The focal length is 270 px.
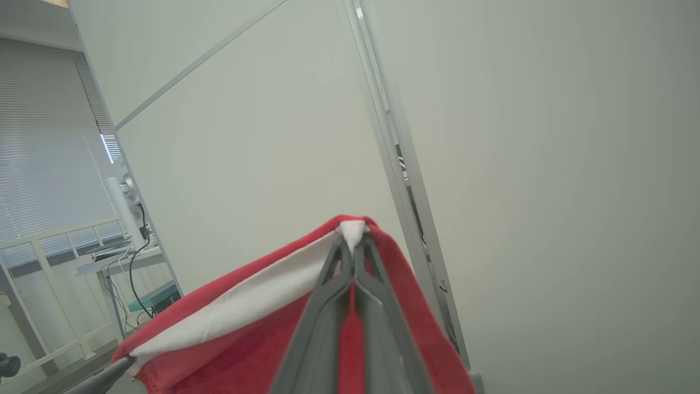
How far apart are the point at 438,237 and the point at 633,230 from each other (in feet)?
1.145

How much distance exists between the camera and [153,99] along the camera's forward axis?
88.6 centimetres

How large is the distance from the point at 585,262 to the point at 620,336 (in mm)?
172

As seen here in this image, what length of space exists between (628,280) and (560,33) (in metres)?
0.476

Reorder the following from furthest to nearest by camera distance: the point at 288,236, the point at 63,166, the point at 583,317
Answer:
the point at 63,166 → the point at 288,236 → the point at 583,317

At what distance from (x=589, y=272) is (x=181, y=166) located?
112.4cm

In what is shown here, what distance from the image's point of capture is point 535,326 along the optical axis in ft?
1.902

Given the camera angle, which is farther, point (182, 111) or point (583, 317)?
point (182, 111)

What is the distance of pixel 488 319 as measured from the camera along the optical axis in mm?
619

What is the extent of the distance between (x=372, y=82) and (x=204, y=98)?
521 mm

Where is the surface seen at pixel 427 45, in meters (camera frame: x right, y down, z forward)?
(0.159, -0.303, 0.549)

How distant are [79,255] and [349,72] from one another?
262.6 centimetres

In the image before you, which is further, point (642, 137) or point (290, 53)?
point (290, 53)

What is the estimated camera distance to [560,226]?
20.64 inches

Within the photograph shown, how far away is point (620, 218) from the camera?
1.580 ft

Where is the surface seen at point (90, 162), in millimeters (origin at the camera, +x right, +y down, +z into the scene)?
(-2173, -262, 2203)

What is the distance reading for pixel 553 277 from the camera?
1.795 feet

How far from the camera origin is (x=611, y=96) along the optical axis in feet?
1.478

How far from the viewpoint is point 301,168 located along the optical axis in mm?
725

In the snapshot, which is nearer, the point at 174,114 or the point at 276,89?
the point at 276,89

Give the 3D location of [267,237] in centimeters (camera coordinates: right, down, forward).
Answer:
(-24.8, 13.1, 81.7)

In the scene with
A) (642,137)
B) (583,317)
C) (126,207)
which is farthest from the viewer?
(126,207)

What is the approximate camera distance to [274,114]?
0.721m
